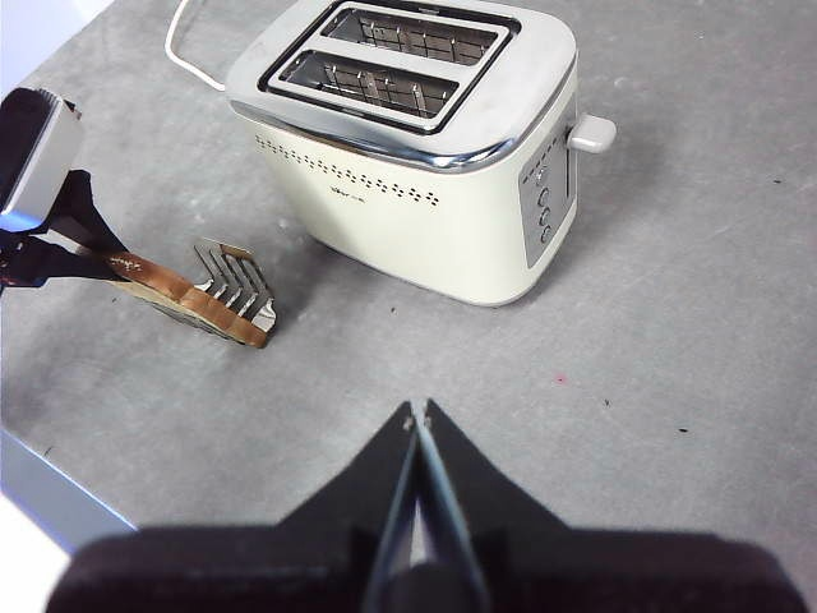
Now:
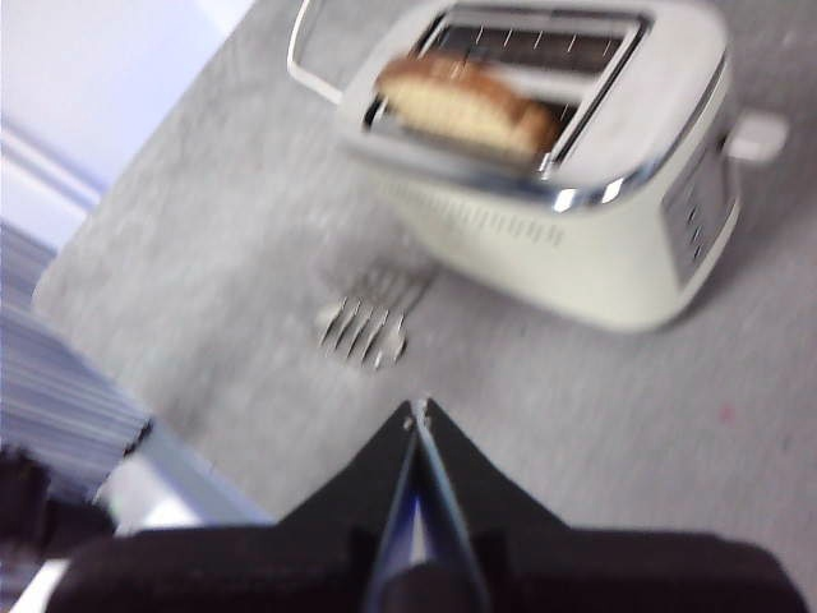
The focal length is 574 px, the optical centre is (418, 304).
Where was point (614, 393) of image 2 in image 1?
[472, 362]
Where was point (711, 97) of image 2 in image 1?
[561, 93]
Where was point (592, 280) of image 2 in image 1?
[459, 249]
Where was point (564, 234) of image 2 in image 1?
[437, 198]
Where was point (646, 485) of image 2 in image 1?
[496, 440]
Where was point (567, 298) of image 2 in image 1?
[435, 272]
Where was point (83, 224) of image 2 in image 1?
out of view
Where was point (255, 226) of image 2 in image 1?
[116, 203]
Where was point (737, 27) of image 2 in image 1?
[582, 68]
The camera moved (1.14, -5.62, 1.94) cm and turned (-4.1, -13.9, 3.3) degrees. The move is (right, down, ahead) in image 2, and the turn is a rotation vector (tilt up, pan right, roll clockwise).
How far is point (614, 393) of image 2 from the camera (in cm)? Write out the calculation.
Match in image 1: (472, 362)
Lens distortion: small
Corrected for the turn = (472, 362) rotated by (4.1, 13.9, -3.3) degrees = (620, 315)
Shift in y = 315 - 393 = -78 px
Pixels from centre = 315 - 304 = 11 px
Depth = (focal length * move down - pixels from centre * move ahead) / shift = (574 * (-5.62) - 11 * 1.94) / (-78) = (-3225.88 - 21.34) / (-78) = -3247.22 / (-78) = 41.6 cm
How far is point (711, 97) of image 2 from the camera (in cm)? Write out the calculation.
Match in image 1: (561, 93)
Lens distortion: small
Corrected for the turn = (561, 93) rotated by (4.1, 13.9, -3.3) degrees = (713, 8)
Shift in y = 8 - 97 = -89 px
Pixels from centre = 8 - 304 = -296 px
Depth = (focal length * move down - pixels from centre * move ahead) / shift = (574 * (-5.62) - (-296) * 1.94) / (-89) = (-3225.88 - (-574.24)) / (-89) = -2651.64 / (-89) = 29.8 cm
